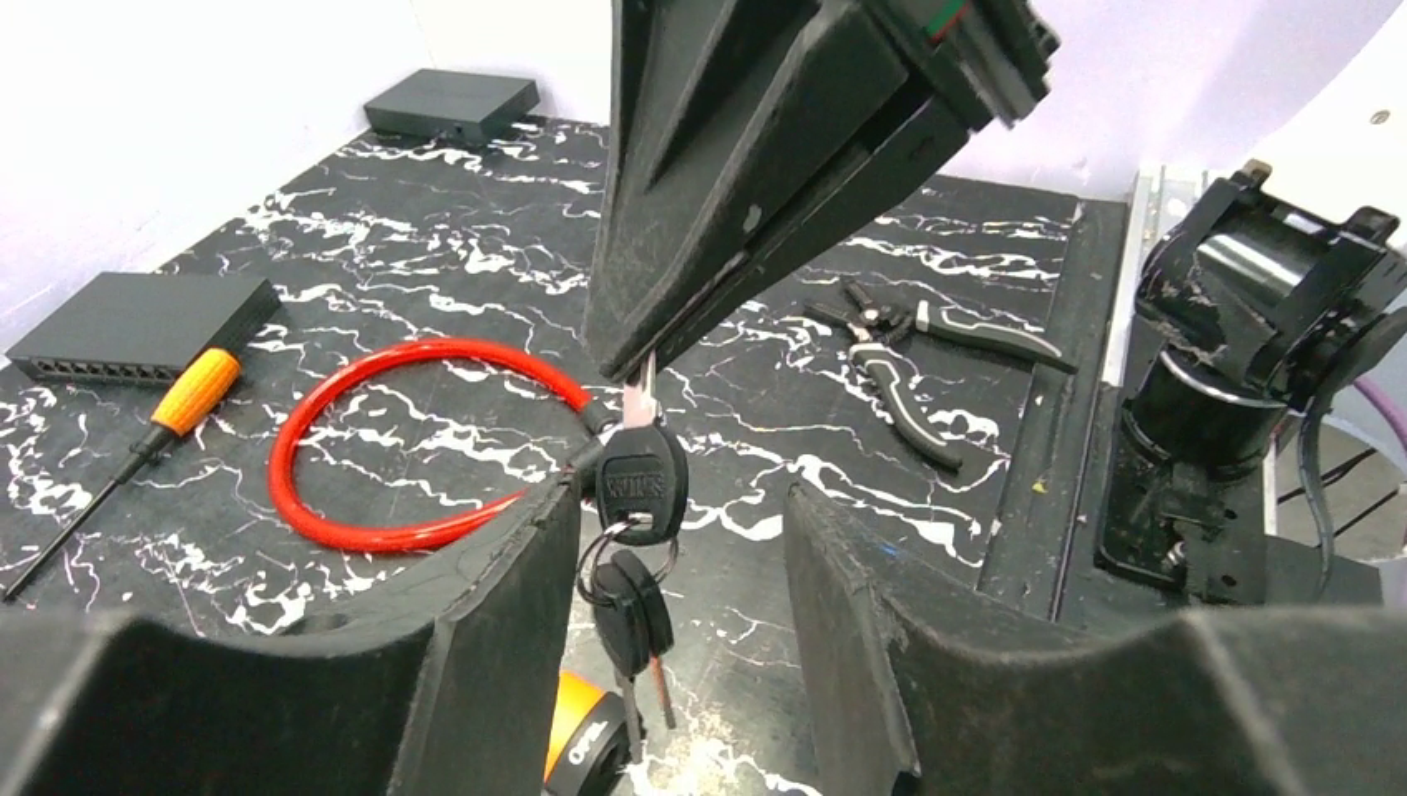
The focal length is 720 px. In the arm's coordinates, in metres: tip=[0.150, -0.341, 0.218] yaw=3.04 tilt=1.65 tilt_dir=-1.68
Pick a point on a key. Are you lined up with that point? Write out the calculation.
Key: pixel (661, 622)
Spot straight below the gripper: (679, 490)
Gap right in the picture ≈ -0.006 m
Gap up in the picture ≈ -0.018 m
Picture right, in the arm's axes = (cos(yaw), sin(yaw)) = (cos(3.04), sin(3.04)) = (-0.995, 0.101)
Picture up, in the arm's axes = (-sin(yaw), cos(yaw)) = (-0.101, -0.995)
Move = gap right * picture right + gap up * picture up = -0.006 * (-0.995, 0.101) + (-0.018) * (-0.101, -0.995) = (0.008, 0.017) m
New position = tip + move = (0.150, -0.341) + (0.008, 0.017) = (0.158, -0.324) m
Distance to move = sqrt(0.008^2 + 0.017^2) = 0.019 m
Lined up (within 0.02 m)? 0.019 < 0.02, so yes
